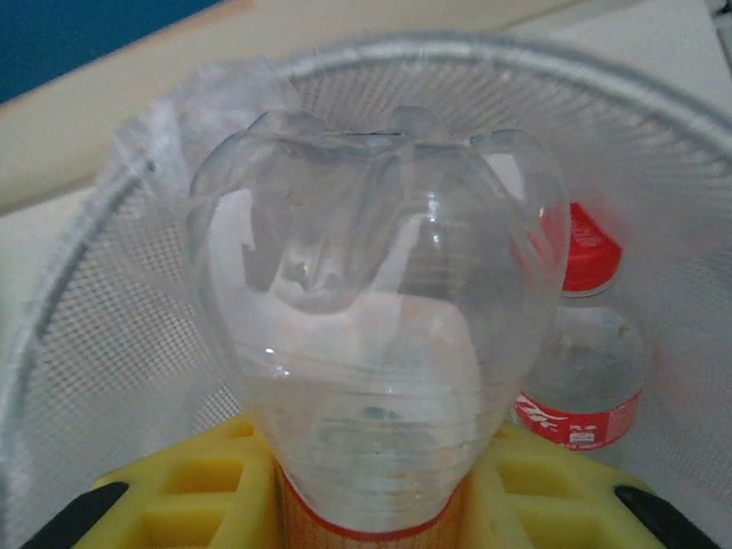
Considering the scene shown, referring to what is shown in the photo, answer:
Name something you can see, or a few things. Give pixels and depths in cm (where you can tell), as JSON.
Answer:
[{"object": "red-capped bottle", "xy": [583, 343], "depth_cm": 18.0}, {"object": "clear bottle", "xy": [378, 320]}]

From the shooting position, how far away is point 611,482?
6.3 cm

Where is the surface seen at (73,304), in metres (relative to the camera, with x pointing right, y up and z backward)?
(-0.109, -0.011, -0.168)

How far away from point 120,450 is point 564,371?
0.619 feet

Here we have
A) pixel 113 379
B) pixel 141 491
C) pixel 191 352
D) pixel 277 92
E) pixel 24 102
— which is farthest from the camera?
pixel 24 102

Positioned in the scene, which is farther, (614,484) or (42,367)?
(42,367)

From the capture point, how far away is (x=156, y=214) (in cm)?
16.7

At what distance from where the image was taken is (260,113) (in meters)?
0.154

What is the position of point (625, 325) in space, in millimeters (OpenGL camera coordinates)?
(102, -20, -175)

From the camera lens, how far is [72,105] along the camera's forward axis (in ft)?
1.558

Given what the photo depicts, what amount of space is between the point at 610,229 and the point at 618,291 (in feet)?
0.094

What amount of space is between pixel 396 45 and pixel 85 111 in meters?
0.478

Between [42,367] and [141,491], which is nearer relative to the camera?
[141,491]

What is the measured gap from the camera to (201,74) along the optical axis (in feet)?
0.483

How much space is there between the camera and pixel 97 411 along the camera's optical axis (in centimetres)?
17.9

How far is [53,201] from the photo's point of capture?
60.6 cm

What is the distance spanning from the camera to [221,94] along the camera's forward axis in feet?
0.487

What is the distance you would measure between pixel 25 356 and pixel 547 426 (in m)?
0.216
